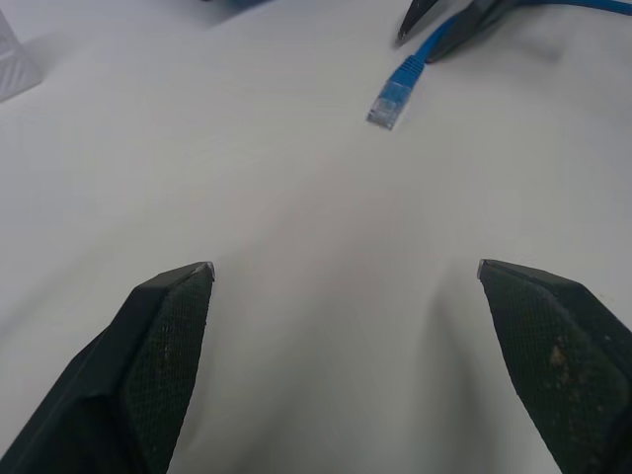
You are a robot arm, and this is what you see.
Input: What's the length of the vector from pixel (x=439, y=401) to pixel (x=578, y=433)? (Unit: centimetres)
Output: 4.1 centimetres.
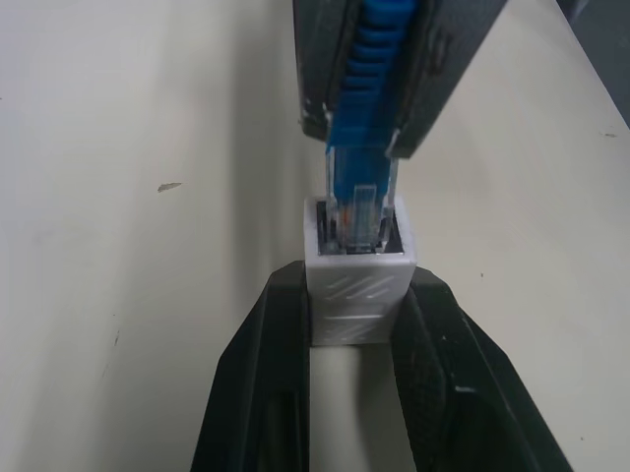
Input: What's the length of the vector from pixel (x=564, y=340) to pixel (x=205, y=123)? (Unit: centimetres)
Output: 12.4 centimetres.
